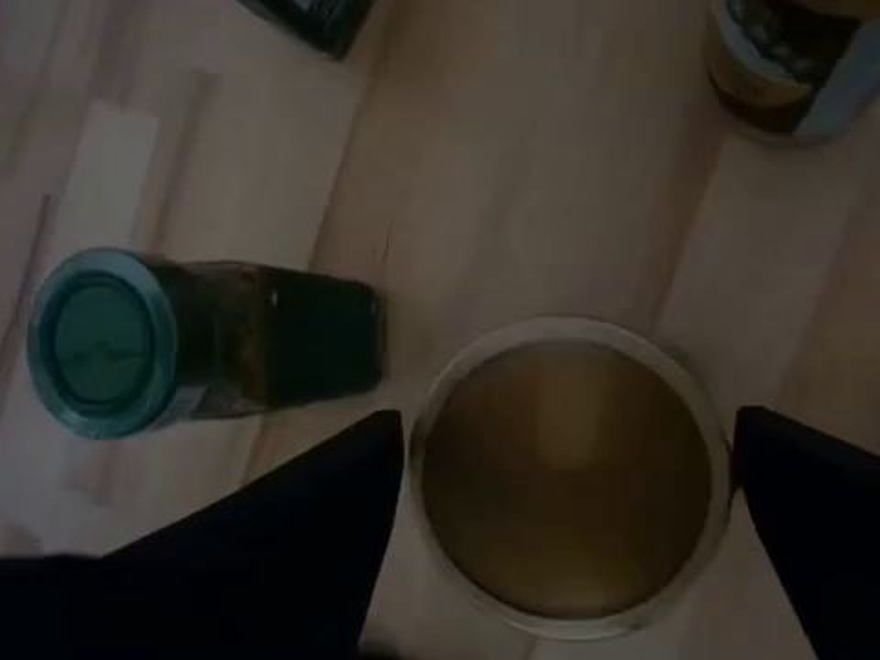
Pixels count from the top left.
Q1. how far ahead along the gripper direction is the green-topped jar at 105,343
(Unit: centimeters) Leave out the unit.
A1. 3.1

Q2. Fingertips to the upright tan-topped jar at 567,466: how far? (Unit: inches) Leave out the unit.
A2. 0.2

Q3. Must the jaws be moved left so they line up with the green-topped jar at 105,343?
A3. Yes

